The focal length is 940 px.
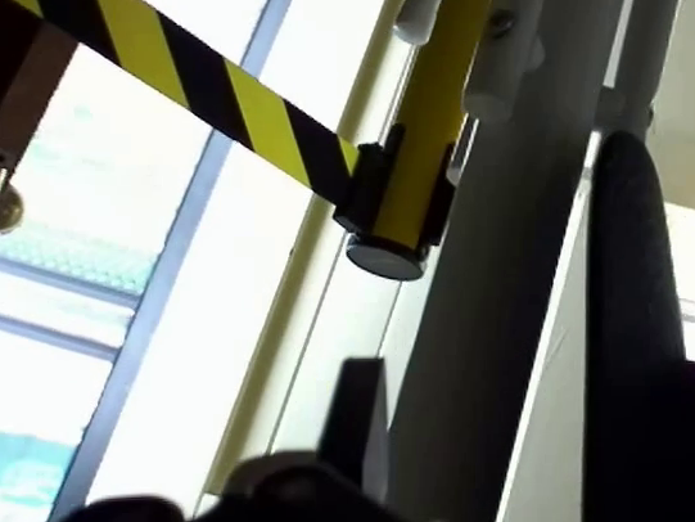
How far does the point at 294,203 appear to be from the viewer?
1.113 m

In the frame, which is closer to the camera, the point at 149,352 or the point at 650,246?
the point at 650,246

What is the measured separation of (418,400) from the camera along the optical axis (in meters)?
0.271

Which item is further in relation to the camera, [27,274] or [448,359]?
[27,274]

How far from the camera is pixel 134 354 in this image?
1.114 metres

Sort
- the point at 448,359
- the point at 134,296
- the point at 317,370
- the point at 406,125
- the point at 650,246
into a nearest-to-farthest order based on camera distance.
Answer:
the point at 650,246 → the point at 448,359 → the point at 406,125 → the point at 317,370 → the point at 134,296

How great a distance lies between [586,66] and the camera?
0.296 m

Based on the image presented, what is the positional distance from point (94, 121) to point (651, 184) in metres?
1.213

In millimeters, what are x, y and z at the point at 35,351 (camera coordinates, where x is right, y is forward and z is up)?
(-395, 1269, -117)

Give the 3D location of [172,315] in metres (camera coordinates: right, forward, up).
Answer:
(-0.189, 1.070, -0.061)

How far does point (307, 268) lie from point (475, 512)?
33.11 inches

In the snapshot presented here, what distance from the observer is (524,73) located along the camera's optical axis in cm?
28.7

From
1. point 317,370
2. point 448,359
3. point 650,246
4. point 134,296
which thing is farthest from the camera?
point 134,296

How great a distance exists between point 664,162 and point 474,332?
939mm

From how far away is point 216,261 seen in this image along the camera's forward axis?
1090mm

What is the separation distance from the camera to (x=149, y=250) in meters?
1.302

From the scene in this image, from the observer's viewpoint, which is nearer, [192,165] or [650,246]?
[650,246]

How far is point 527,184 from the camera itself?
28.3cm

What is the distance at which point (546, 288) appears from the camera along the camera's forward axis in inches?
10.96

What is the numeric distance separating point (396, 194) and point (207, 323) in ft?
1.466

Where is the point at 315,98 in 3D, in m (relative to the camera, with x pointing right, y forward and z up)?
(-0.038, 1.208, 0.205)

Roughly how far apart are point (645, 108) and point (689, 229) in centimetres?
84.6

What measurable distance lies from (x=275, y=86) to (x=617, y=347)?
3.520 ft
